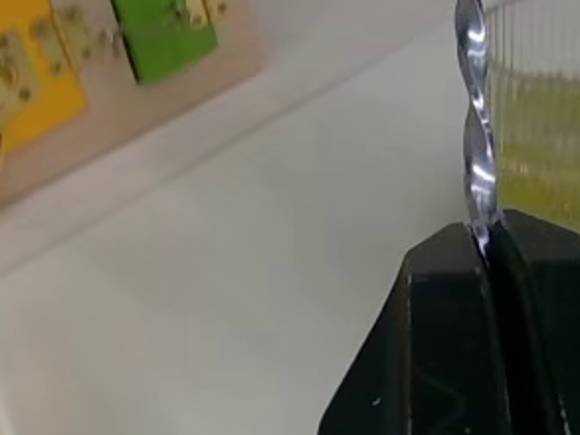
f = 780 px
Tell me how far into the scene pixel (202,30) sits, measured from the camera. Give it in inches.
Roughly 15.4 in
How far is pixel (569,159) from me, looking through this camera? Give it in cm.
Roughly 24.6 cm
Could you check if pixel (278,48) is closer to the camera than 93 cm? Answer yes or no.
Yes
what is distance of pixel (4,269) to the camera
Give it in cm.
Roughly 35.2 cm
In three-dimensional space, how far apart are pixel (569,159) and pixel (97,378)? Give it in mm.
Roughly 184 mm
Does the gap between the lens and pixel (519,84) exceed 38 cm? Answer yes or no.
No
